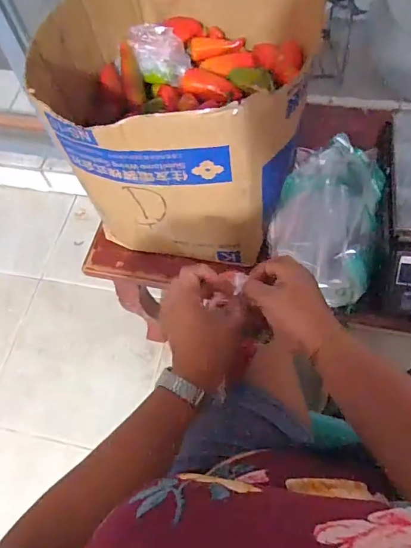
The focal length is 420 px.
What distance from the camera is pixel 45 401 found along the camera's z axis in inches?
40.64

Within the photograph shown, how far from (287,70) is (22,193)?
0.997 metres

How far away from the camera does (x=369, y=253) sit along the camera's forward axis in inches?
24.86

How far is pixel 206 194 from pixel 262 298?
0.176 meters

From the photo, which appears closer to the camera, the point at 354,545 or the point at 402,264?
the point at 354,545

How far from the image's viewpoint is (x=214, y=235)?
597mm

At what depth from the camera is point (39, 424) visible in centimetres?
102.6

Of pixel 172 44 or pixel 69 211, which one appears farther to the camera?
pixel 69 211

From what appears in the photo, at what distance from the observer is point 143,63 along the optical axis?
0.672m

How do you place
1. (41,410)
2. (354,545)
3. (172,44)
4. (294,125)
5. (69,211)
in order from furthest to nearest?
1. (69,211)
2. (41,410)
3. (172,44)
4. (294,125)
5. (354,545)

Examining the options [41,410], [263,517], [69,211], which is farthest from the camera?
[69,211]

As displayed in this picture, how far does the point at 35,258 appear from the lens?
124.7 cm

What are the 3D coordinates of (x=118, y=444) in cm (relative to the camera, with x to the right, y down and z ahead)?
(-7.9, 15.4, 37.7)

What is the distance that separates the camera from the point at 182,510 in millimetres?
233

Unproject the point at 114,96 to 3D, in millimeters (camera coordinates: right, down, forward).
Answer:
(-142, -277, 649)

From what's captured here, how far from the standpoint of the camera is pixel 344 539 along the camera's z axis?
8.40 inches

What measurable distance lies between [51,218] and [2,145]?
12.46 inches

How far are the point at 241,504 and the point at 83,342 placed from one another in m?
0.899

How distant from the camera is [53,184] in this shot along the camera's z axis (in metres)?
1.318

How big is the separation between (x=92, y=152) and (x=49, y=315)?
723mm

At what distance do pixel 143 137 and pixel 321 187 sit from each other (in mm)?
360

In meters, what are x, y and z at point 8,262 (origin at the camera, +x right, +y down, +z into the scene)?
(-0.594, -0.035, 1.252)

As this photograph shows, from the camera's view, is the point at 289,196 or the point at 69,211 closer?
the point at 289,196
